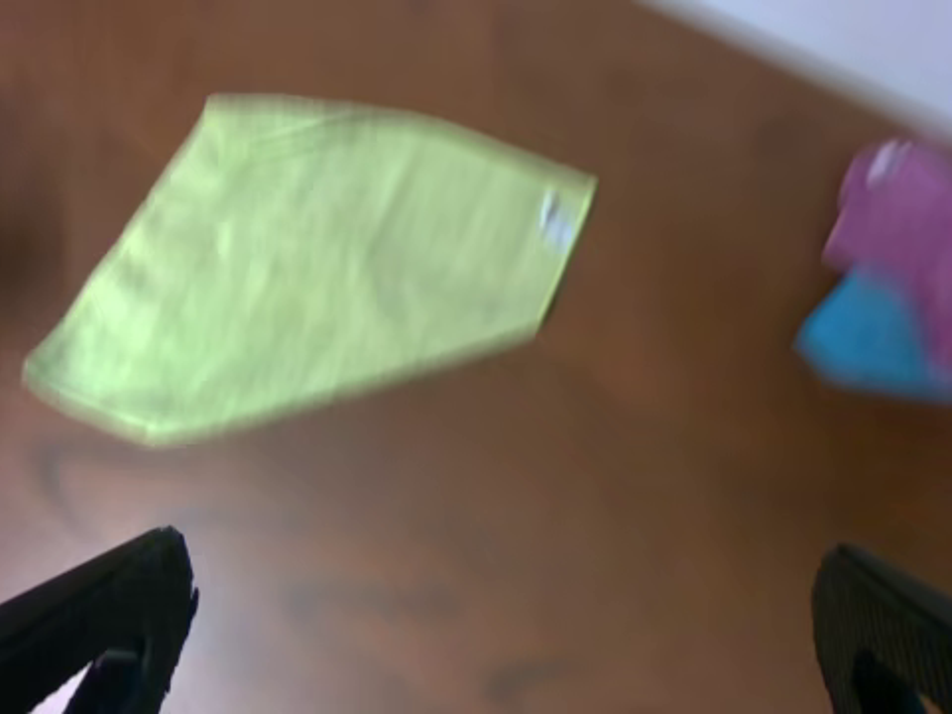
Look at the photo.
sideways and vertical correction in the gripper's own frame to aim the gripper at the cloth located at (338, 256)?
Left: 12.1 cm / down: 6.2 cm.

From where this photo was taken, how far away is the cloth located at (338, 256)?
Around 47.7 cm.

